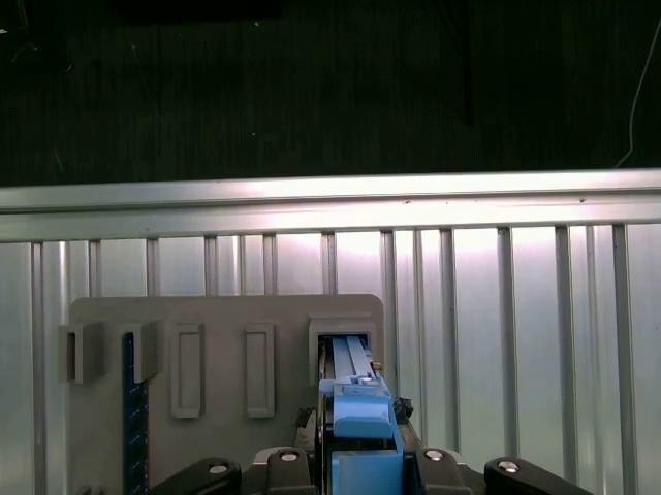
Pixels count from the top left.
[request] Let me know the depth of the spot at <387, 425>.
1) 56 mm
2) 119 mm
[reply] 2
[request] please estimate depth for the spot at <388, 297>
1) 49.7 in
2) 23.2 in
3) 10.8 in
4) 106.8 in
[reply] 3
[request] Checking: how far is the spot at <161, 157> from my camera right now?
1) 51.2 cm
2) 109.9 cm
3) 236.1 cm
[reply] 2
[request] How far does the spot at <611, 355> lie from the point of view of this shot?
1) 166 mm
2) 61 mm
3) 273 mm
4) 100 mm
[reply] 3
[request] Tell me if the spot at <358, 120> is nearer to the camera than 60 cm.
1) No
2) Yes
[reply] 1
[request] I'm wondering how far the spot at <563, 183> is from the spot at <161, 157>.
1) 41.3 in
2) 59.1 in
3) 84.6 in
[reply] 1
